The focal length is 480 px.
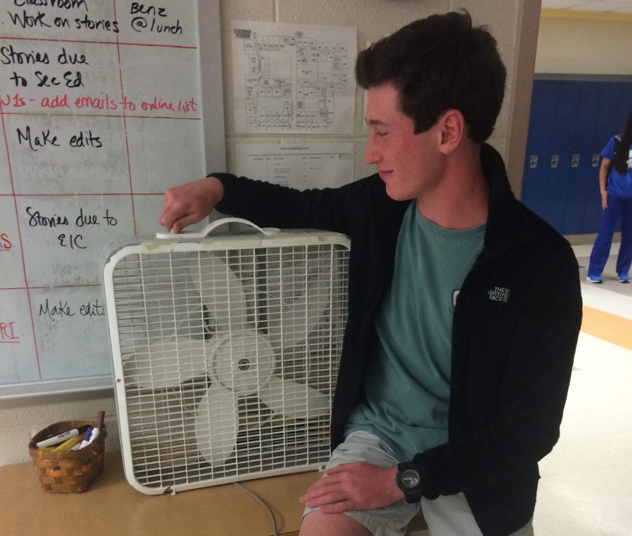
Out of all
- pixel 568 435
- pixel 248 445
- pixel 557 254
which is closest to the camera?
pixel 557 254

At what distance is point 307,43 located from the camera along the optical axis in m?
1.15

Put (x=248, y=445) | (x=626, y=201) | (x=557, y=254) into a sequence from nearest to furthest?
(x=557, y=254), (x=248, y=445), (x=626, y=201)

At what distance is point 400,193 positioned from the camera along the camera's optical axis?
0.95 m

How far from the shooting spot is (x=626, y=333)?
10.5ft

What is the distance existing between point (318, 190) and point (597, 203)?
5.81m

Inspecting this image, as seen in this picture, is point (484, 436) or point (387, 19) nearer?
point (484, 436)

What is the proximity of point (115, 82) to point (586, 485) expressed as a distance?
2.06 meters

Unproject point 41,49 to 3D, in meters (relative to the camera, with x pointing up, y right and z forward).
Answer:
(0.46, -0.58, 1.01)

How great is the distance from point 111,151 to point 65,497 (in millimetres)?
786

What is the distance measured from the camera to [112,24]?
40.7 inches

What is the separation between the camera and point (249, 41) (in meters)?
1.12

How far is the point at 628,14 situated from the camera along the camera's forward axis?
5516 millimetres

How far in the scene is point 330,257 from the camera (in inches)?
42.0

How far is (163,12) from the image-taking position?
105 centimetres

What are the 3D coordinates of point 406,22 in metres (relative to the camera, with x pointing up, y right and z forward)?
(0.62, 0.23, 1.21)

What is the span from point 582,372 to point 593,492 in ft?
3.33

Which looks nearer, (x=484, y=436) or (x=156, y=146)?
(x=484, y=436)

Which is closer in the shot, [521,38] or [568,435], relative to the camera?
[521,38]

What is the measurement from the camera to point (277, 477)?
3.78 feet

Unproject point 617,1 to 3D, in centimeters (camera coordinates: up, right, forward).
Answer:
(277, 313, 499)

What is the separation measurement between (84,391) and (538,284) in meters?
1.08

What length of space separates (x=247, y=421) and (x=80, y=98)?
2.64 ft
